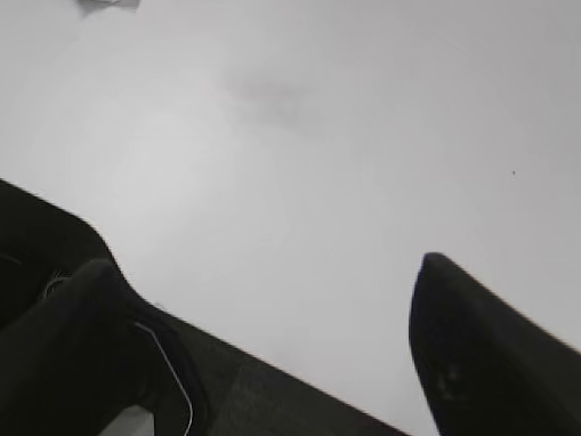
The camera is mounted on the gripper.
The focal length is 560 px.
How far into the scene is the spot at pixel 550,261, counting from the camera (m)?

0.307 m

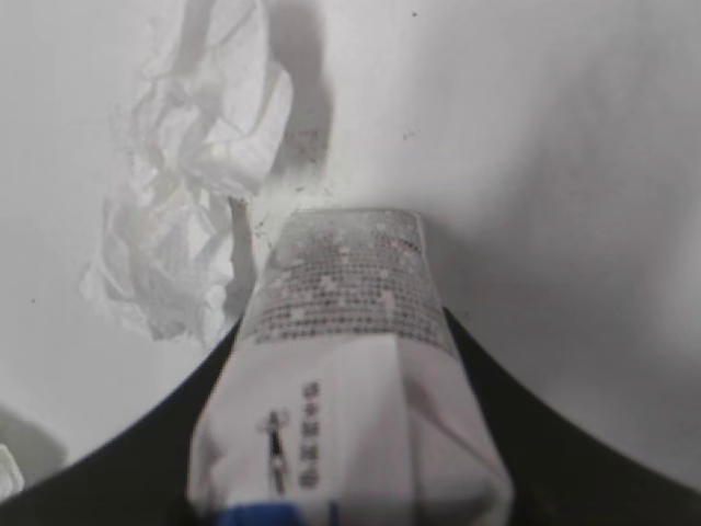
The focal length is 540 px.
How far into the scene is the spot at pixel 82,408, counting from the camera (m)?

0.169 m

